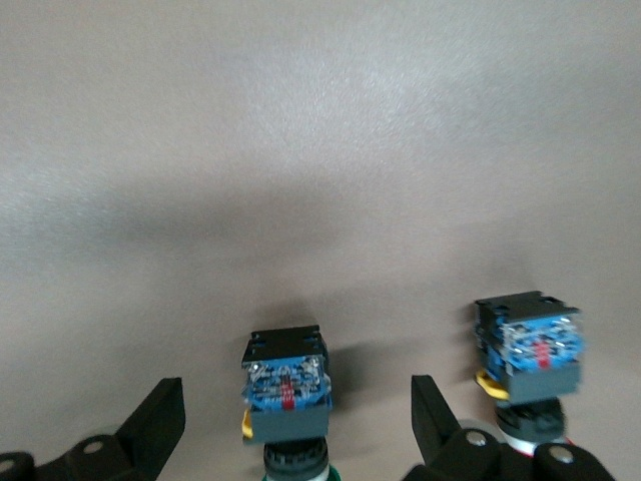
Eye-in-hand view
Depth to the spot at pixel (x=214, y=293), please. Use a full sentence. The estimated depth of the spot at pixel (x=214, y=293) from the camera is 17.4 centimetres.
What's the distance to the spot at pixel (x=182, y=131) from the camera position? Use a full sentence. In camera coordinates, the spot at pixel (x=182, y=131) has a depth of 15.8 centimetres.
What's the z-distance of the spot at pixel (x=65, y=24) from the camera? Use a full sentence. The camera depth at the spot at pixel (x=65, y=24) is 14.7 centimetres.
does the spot at pixel (x=111, y=383) sit further than 8 centimetres away from the lens Yes.
Compute the depth of the spot at pixel (x=163, y=256) in camera coordinates. Use a full sentence. From where the picture was taken, the spot at pixel (x=163, y=256) is about 16.8 centimetres away.
Depth reading at the spot at pixel (x=554, y=205)? Use a full sentence. The spot at pixel (x=554, y=205) has a depth from the camera of 17.6 centimetres.
Measure the straight-line distance from the spot at pixel (x=554, y=205) to the spot at pixel (x=163, y=256). Use a full sentence. The spot at pixel (x=163, y=256) lies at a distance from the spot at pixel (x=554, y=205) of about 17.7 centimetres.
